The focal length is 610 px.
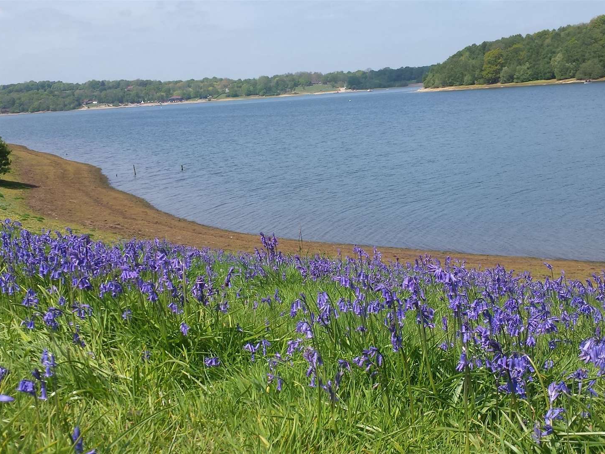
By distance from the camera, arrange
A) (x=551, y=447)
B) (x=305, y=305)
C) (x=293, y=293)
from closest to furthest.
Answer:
(x=551, y=447) < (x=305, y=305) < (x=293, y=293)

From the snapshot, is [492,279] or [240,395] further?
[492,279]

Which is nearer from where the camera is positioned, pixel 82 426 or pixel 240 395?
pixel 82 426

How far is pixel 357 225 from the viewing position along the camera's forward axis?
84.6ft

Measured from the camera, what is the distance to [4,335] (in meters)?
5.12

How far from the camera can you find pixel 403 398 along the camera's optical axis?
435cm

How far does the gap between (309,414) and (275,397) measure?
0.46 m

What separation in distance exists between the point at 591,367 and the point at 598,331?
0.95 metres

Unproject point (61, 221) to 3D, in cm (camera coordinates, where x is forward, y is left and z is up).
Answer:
(2421, 949, 22)

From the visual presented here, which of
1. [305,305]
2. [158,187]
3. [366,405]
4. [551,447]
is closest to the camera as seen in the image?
[551,447]

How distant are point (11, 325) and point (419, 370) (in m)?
3.59

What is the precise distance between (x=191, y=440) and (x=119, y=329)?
6.17 feet

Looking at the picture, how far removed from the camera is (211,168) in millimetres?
47536

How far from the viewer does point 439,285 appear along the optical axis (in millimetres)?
9163

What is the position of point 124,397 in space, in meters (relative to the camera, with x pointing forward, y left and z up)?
(4.34, 1.26, -1.20)

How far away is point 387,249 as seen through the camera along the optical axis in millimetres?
21779

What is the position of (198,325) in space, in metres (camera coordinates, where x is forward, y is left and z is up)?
(5.37, 0.90, -0.86)

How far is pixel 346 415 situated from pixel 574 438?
139 cm

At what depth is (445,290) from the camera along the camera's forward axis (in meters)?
7.07

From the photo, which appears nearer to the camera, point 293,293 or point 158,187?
point 293,293

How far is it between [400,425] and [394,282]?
11.8 ft

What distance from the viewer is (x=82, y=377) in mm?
4431

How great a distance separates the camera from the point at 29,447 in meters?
3.07
